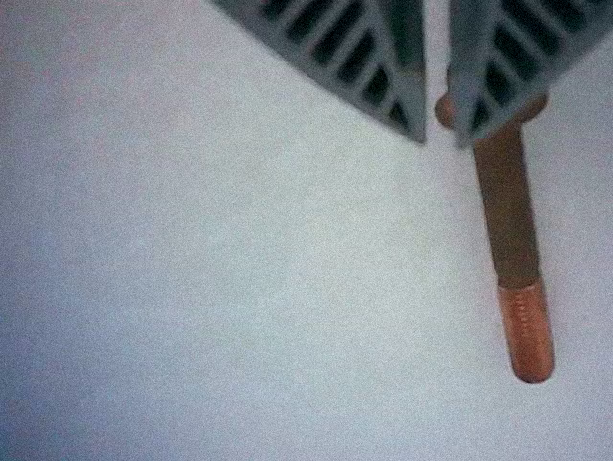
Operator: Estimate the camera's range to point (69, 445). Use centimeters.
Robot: 15.3 cm
